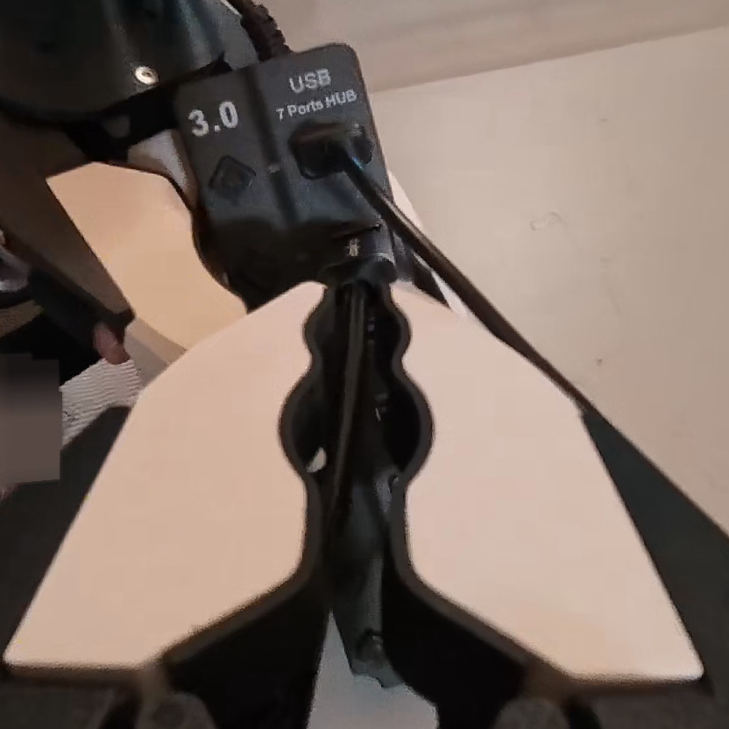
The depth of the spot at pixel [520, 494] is 8.5 centimeters.
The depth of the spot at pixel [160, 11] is 18.8 centimeters.
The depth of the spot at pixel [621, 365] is 27.0 centimeters.
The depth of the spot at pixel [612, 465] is 8.9 centimeters.
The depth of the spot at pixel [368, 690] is 21.9 centimeters.
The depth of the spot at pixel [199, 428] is 9.3 centimeters.
